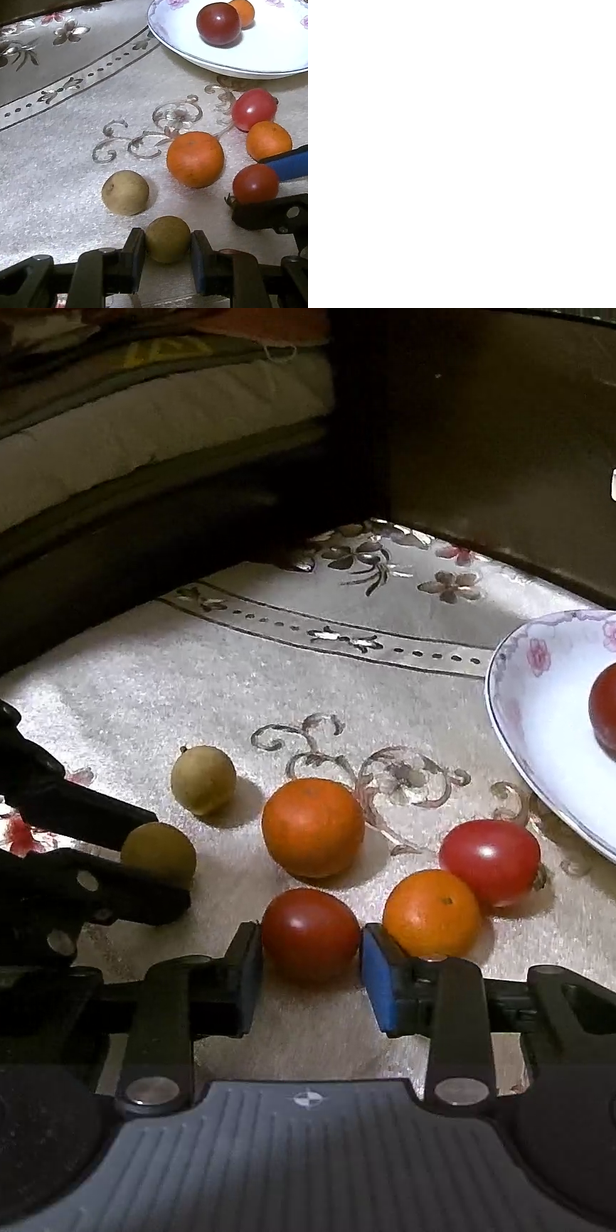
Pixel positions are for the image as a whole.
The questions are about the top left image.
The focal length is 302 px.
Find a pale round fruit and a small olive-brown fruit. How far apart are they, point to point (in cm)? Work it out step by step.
Pale round fruit: at (125, 192), depth ≈ 16.2 cm
Small olive-brown fruit: at (167, 239), depth ≈ 14.7 cm
Offset in the image plane ≈ 3.2 cm
Depth offset = 16.2 − 14.7 = 1.5 cm
Distance = √(offset in the image plane² + depth offset²) = √(3.2² + 1.5²) = 3.5 cm
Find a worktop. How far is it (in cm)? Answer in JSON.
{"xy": [12, 176], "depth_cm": 19.4}
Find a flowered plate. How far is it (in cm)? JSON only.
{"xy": [295, 59], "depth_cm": 25.1}
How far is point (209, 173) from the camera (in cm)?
17.5
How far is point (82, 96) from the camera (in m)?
0.239
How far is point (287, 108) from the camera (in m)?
0.227
